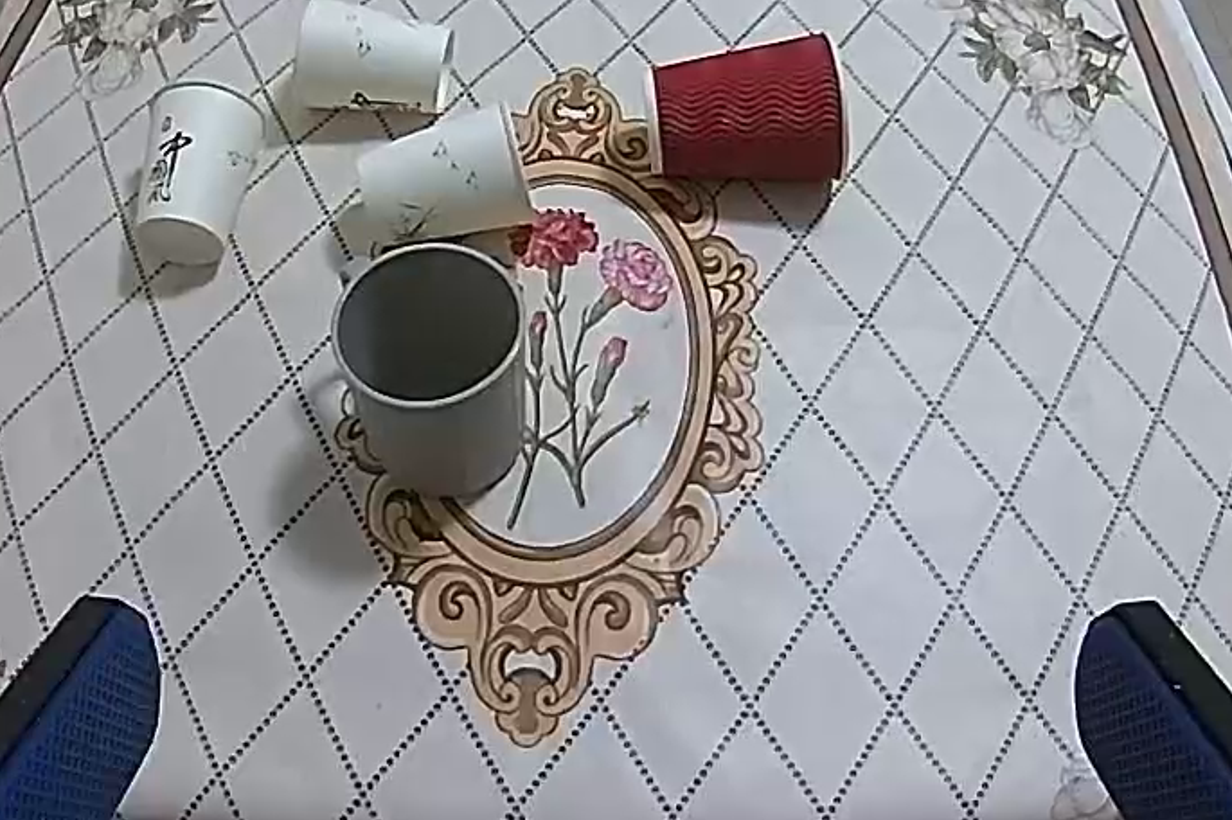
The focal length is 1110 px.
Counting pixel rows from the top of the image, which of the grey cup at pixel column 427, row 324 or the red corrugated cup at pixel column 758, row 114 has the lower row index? the red corrugated cup
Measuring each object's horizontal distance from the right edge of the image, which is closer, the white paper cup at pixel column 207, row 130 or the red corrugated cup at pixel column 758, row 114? the red corrugated cup
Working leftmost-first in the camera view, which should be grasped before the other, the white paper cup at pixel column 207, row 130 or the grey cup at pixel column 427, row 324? the white paper cup
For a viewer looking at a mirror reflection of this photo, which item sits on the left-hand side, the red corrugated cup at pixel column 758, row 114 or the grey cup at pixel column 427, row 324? the red corrugated cup
